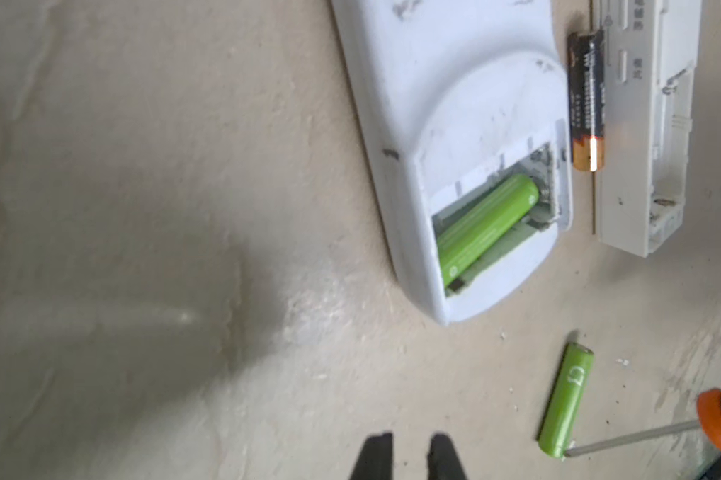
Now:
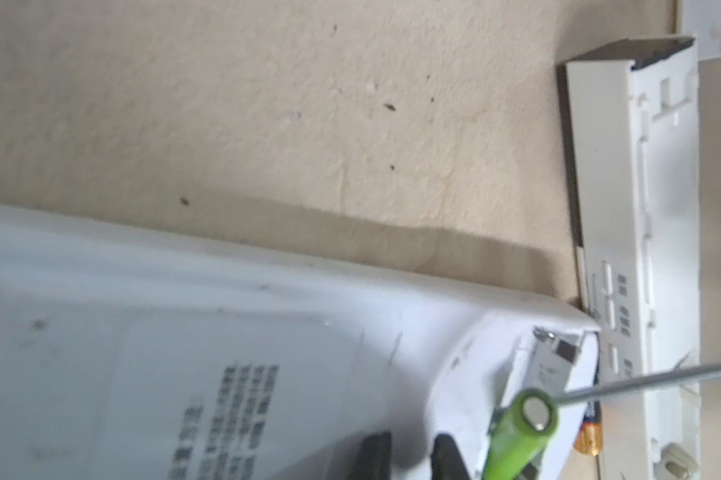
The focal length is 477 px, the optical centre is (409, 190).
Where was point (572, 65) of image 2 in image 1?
out of view
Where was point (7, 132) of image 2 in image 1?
out of view
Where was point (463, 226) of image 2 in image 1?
out of view
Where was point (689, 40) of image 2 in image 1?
out of view
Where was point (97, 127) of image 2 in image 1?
out of view
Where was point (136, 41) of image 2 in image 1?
out of view
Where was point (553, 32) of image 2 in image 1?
out of view
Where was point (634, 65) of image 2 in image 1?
out of view
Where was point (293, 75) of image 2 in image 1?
out of view
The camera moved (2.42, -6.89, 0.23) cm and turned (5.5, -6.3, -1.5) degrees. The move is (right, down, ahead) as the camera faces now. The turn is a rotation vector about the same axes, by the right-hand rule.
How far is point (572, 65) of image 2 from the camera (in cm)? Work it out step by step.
Match in image 1: out of view, so can't triangulate
Estimated depth ≈ 12.2 cm
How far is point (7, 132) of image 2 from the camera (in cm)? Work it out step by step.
Match in image 1: out of view, so can't triangulate
Estimated depth ≈ 7.0 cm
